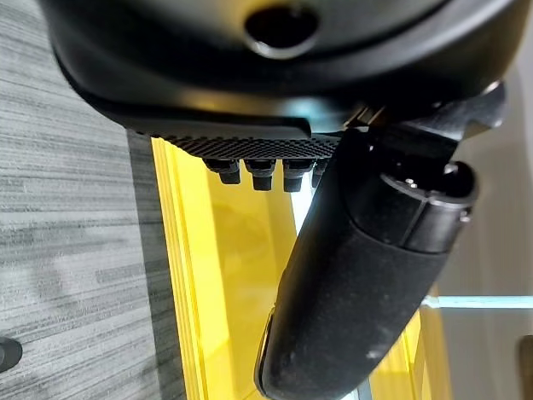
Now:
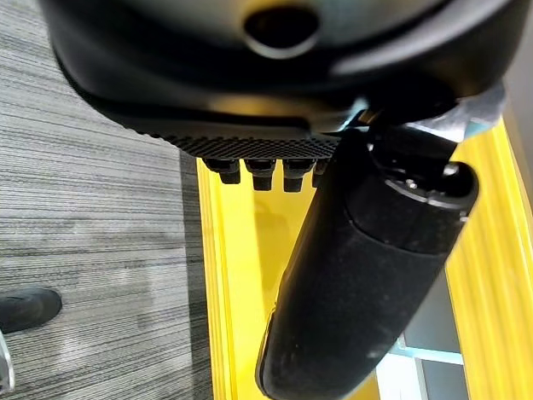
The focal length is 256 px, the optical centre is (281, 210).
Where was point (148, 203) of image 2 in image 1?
[99, 165]
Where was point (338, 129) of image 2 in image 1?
on the gripper
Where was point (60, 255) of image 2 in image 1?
[11, 211]
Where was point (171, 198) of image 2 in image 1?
[122, 161]
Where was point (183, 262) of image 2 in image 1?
[138, 222]
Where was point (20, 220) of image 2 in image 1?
out of view
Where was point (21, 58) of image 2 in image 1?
out of view
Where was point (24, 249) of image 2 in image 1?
out of view
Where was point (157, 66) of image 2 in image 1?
on the gripper
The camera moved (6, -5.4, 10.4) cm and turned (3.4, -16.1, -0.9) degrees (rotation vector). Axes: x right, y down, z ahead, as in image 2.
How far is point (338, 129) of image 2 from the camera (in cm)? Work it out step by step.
In image 1: it moves with the camera, so can't triangulate
Depth by eye ~ 6.4 cm
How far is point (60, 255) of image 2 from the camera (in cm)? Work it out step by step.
In image 1: (11, 211)
Lens distortion: small
Without the rotation = (11, 211) rotated by (-3.4, 16.1, 0.9) degrees = (130, 222)
Shift in x = 130 - 60 = 70 px
Pixels from centre = 130 - 281 = -151 px
Depth = (focal length * move right - pixels from centre * move ahead) / shift = (256 * 6 - (-151) * 10.4) / 70 = (1536 - (-1570.4)) / 70 = 3106.4 / 70 = 44.4 cm
